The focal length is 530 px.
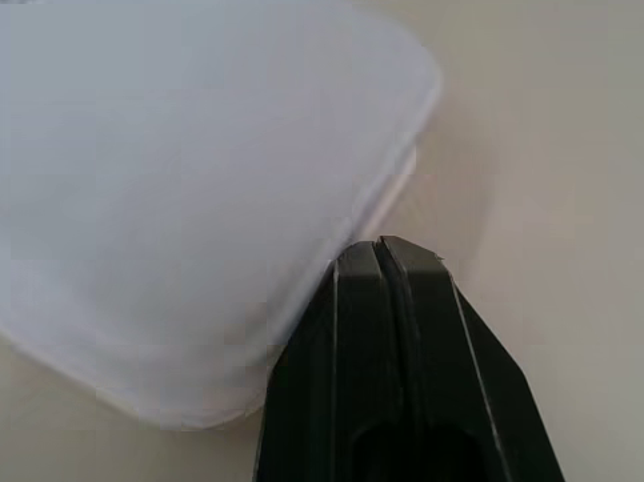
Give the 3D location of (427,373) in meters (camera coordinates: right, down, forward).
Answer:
(0.012, 0.015, 0.059)

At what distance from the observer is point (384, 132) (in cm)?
9.6

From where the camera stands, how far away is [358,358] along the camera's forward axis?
6.1cm

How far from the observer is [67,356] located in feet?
0.280

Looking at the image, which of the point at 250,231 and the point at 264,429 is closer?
the point at 264,429

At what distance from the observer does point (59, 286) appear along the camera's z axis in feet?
0.271

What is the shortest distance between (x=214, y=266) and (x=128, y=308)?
0.014m

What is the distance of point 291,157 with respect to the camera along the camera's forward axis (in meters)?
0.092

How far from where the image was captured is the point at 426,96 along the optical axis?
0.102 metres

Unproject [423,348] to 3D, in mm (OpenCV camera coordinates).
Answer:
(12, 13, 61)

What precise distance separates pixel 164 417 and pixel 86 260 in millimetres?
27

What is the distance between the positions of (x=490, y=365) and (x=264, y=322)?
3.4 cm

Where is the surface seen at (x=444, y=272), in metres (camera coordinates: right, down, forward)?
(0.017, 0.004, 0.071)

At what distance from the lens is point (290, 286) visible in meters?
0.080

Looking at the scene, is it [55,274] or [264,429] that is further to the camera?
[55,274]

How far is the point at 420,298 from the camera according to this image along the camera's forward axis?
0.219 ft

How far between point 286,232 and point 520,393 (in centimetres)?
4.3

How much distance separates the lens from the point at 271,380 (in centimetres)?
6.3

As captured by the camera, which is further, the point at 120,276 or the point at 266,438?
the point at 120,276

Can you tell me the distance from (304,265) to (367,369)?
0.084ft
